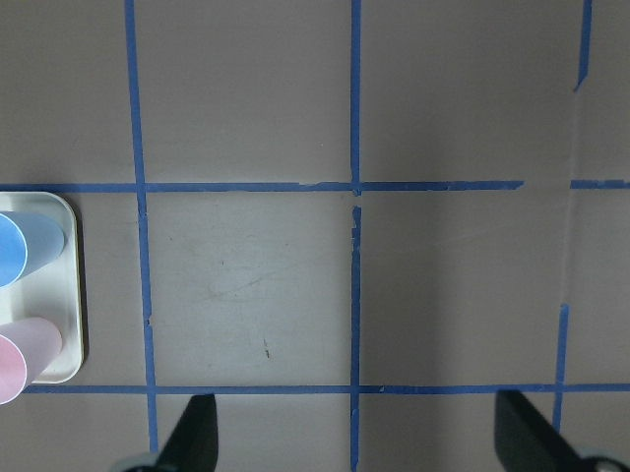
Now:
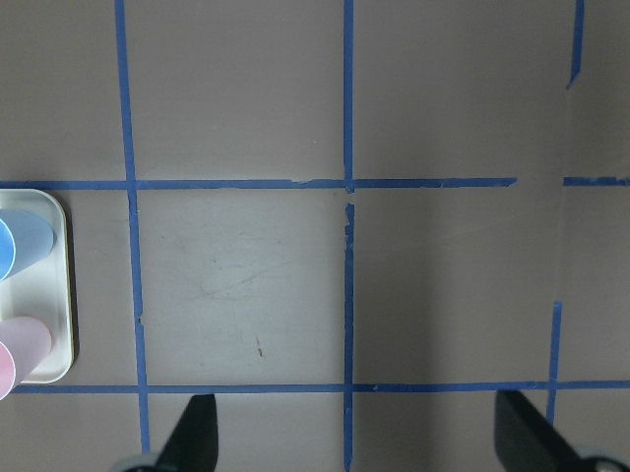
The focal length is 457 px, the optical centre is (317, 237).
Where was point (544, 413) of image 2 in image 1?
[549, 415]
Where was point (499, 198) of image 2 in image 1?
[506, 200]
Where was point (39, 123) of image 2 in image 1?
[50, 126]
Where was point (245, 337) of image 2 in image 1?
[253, 339]
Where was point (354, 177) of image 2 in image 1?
[361, 180]
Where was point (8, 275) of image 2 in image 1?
[20, 277]
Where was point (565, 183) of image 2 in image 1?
[572, 186]
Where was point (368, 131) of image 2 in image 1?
[375, 134]
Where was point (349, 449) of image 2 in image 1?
[356, 451]
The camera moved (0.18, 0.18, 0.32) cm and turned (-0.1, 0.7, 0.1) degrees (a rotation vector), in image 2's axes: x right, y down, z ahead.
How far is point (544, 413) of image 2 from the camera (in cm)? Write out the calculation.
Same point in image 1: (549, 415)
Lens distortion: small
With the camera's turn undone = (549, 415) rotated by (0.1, -0.7, -0.1) degrees = (542, 413)
Parallax in x = 542 − 544 = -2 px, too small to triangulate
Depth by eye ≈ 54.6 cm
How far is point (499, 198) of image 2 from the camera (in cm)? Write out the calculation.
Same point in image 1: (506, 200)
Lens distortion: small
With the camera's turn undone = (506, 200) rotated by (0.1, -0.7, -0.1) degrees = (499, 199)
Parallax in y = 199 − 198 = 1 px, too small to triangulate
Depth by eye ≈ 50.9 cm
